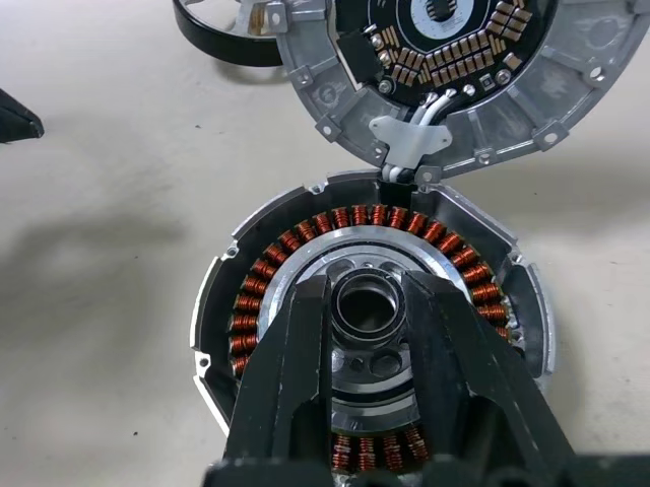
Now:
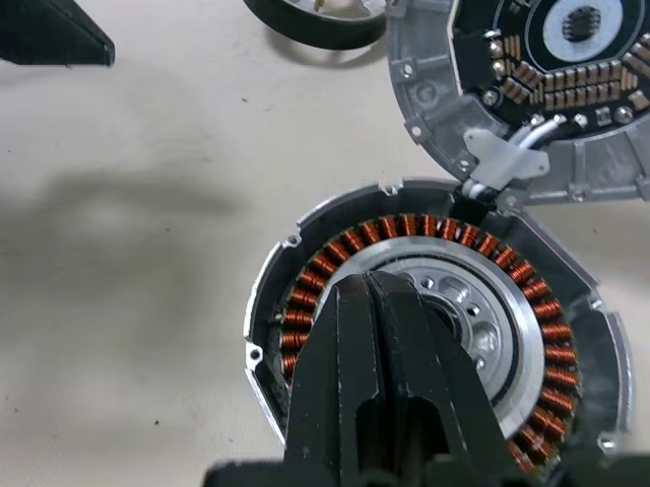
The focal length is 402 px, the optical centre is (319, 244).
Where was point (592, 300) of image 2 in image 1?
[514, 256]
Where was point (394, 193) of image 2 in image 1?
[321, 191]
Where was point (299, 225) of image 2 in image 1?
[235, 237]
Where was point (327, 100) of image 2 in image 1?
[271, 117]
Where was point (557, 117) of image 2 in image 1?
[448, 91]
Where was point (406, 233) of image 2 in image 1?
[338, 226]
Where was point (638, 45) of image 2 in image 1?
[495, 12]
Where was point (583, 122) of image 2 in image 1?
[471, 91]
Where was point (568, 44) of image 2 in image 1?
[436, 24]
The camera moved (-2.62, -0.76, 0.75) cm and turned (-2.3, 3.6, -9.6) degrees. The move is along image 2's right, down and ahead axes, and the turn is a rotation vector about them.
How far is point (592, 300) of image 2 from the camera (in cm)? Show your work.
Same point in image 1: (514, 256)
Lens distortion: small
With the camera's turn undone = (514, 256) rotated by (2.3, -3.6, 9.6) degrees = (480, 269)
Disparity in x = 480 − 592 = -112 px
Pixels from centre = 480 − 319 = 161 px
Depth = (focal length × move right − pixels from centre × move ahead) ÷ disparity = (402 × (-2.62) − 161 × 0.75) ÷ (-112) = (-1053.24 − 120.75) ÷ (-112) = -1173.99 ÷ (-112) = 10.5 cm
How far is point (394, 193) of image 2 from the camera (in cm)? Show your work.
Same point in image 1: (321, 191)
Lens distortion: small
With the camera's turn undone = (321, 191) rotated by (2.3, -3.6, 9.6) degrees = (306, 173)
Disparity in x = 306 − 394 = -88 px
Pixels from centre = 306 − 319 = -13 px
Depth = (focal length × move right − pixels from centre × move ahead) ÷ disparity = (402 × (-2.62) − (-13) × 0.75) ÷ (-88) = (-1053.24 − (-9.75)) ÷ (-88) = -1043.49 ÷ (-88) = 11.9 cm
